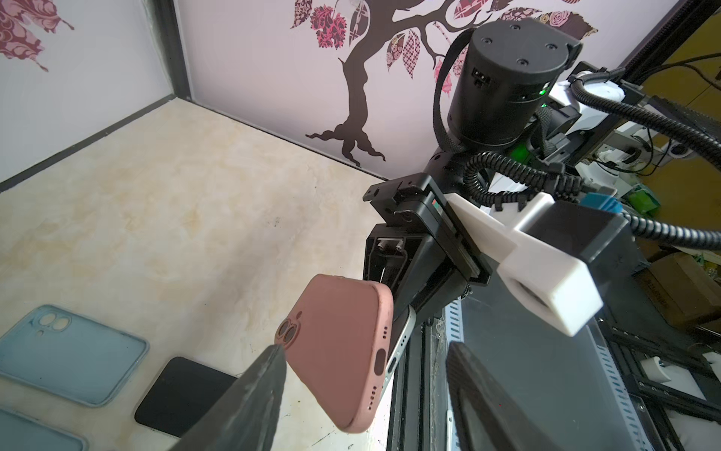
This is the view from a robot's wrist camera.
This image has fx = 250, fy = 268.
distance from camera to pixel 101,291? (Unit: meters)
Roughly 0.367 m
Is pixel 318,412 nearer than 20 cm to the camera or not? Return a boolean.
False
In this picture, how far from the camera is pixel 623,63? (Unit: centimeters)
Roughly 51.7 cm
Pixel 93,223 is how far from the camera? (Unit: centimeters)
Roughly 42.4 cm
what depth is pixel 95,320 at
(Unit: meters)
Roughly 0.341 m
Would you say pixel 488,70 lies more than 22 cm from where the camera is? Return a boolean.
False
